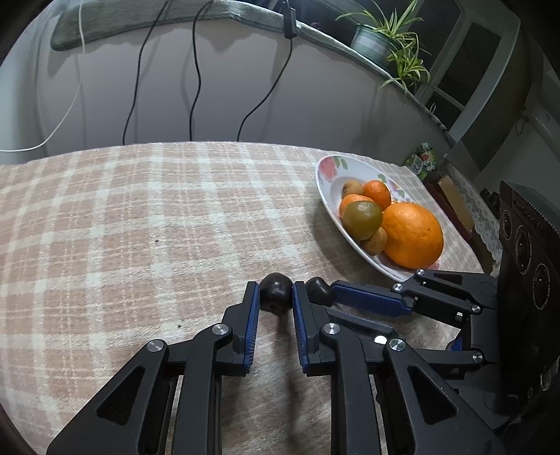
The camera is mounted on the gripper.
- Say which is nearer to the lens: point (302,401) or point (431,208).
- That's point (302,401).
- Which is the more faraway one, point (186,369) or point (144,108)?
- The more distant is point (144,108).
- Say the depth of point (265,71). In centimetres, please. Roughly is fine.
- About 33 centimetres.
- What's the range from the camera to point (137,95), in centimetres? Roughly is fine.
- I'd say 26 centimetres.
- From this vantage point, how far off is point (412,149), in centimetres? Roughly is fine.
- Close to 74 centimetres.
- What's the 3D distance point (186,369) to point (431,208), in centimetres? Roughly is fine.
- The distance is about 50 centimetres.
